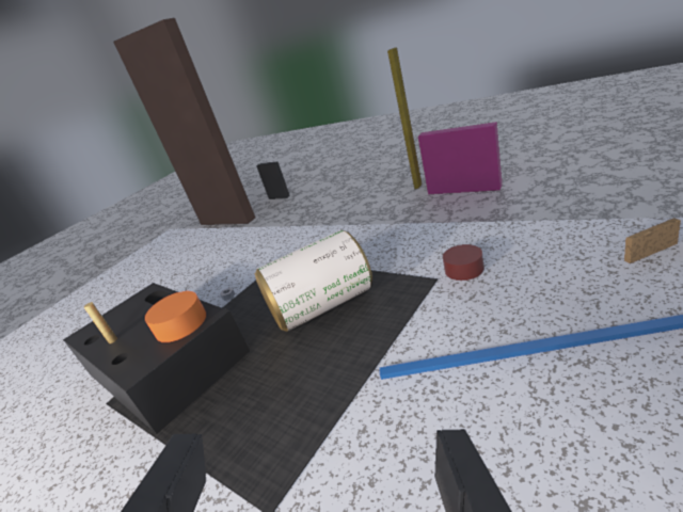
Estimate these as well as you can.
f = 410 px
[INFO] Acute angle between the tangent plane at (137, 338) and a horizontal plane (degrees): 0°
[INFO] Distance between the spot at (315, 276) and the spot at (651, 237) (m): 0.32 m
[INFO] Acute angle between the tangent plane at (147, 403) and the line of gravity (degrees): 0°
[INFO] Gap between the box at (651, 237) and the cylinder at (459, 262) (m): 0.13 m
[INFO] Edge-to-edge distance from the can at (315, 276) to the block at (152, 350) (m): 0.04 m
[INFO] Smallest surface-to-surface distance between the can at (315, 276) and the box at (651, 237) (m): 0.24 m
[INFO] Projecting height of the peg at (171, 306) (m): 0.02 m
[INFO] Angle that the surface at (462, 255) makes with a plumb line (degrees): 90°
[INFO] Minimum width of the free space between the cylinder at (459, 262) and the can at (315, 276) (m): 0.08 m
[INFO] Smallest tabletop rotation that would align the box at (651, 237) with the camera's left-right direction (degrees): 16°
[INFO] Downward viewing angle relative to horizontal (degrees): 28°
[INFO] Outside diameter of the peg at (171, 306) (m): 0.05 m
